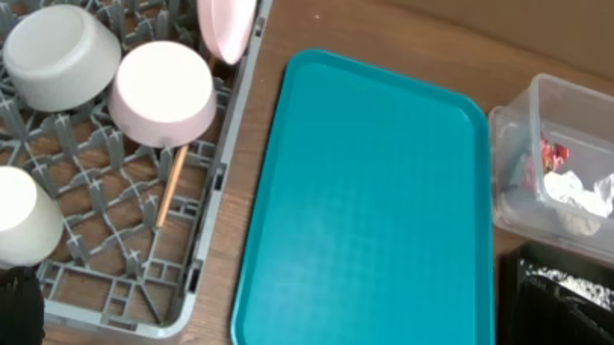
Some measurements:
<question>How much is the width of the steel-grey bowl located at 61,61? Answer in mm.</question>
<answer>106mm.</answer>
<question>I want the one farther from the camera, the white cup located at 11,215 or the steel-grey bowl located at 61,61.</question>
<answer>The steel-grey bowl.</answer>
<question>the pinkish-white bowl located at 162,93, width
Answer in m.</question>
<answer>0.105m.</answer>
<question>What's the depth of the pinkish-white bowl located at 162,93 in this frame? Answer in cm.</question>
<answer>50.3cm.</answer>
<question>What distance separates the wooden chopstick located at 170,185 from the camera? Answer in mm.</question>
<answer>527mm.</answer>
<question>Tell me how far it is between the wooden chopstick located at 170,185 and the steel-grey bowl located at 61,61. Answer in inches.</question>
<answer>6.6in.</answer>
